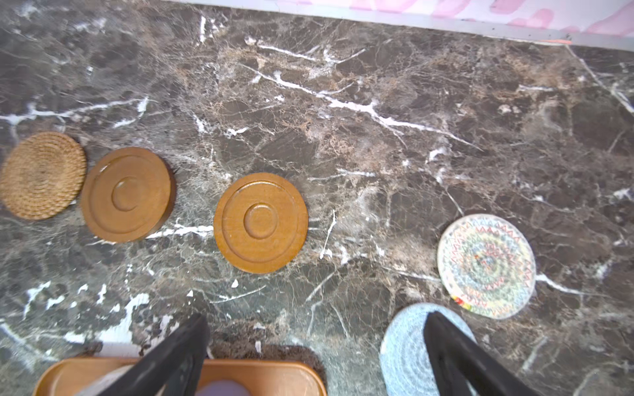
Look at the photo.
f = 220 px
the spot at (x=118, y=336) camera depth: 25.1 centimetres
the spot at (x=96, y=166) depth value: 27.3 centimetres
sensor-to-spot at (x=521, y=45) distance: 29.6 centimetres
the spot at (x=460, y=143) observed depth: 27.6 centimetres
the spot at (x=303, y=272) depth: 25.7 centimetres
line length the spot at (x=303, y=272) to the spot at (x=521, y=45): 39.7 centimetres
